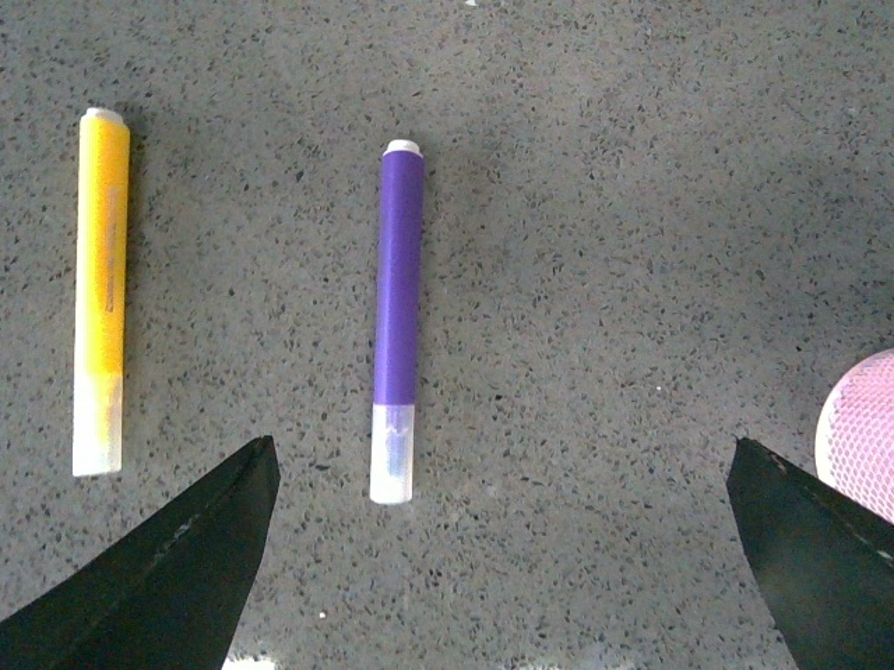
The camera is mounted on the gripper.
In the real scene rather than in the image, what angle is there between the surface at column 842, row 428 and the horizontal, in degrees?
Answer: 87°
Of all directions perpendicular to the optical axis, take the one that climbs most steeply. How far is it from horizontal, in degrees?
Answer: 6°
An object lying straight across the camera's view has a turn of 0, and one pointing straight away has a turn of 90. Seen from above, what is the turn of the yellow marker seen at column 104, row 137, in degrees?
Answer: 90°
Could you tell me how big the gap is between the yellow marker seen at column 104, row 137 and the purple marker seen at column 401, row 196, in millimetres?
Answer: 89 mm
